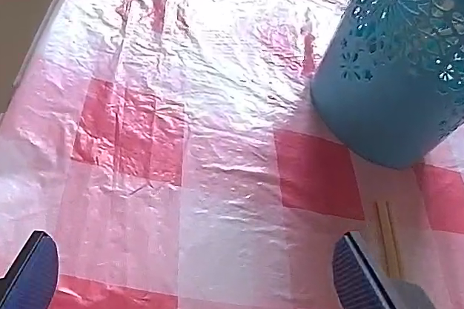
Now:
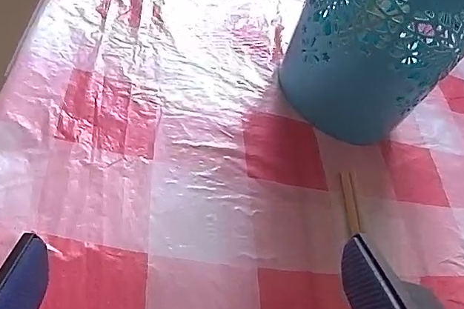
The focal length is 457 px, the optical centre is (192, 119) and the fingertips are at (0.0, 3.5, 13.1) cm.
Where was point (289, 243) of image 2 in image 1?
[325, 280]
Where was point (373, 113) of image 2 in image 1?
[414, 137]
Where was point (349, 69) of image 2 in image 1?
[393, 89]
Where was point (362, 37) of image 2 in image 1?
[410, 56]
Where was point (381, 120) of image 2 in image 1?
[420, 144]
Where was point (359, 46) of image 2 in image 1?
[406, 66]
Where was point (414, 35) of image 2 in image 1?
out of view
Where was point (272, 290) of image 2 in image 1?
out of view
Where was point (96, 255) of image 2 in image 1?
[120, 298]
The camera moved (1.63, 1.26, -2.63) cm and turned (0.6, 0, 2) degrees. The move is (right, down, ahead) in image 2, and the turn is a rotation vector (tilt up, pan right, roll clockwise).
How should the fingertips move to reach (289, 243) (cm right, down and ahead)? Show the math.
Same point in image 1: (325, 280)
Lens distortion: too large to triangulate
Depth ≈ 23.1 cm
Right of the camera ≈ 5.1 cm
Down from the camera ≈ 6.6 cm
From the fingertips = (right, down, depth) - fingertips = (5.1, 6.6, 23.1) - (0.0, 3.5, 13.1) = (5.1, 3.1, 10.0) cm
Between the fingers? no
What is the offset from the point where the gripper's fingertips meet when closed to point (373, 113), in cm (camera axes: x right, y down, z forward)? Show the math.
Same point in image 1: (414, 137)
Lens distortion: too large to triangulate
Depth ≈ 27.9 cm
Right of the camera ≈ 11.7 cm
Down from the camera ≈ -0.4 cm
From the fingertips = (right, down, depth) - fingertips = (11.7, -0.4, 27.9) - (0.0, 3.5, 13.1) = (11.7, -3.9, 14.8) cm
Between the fingers? no
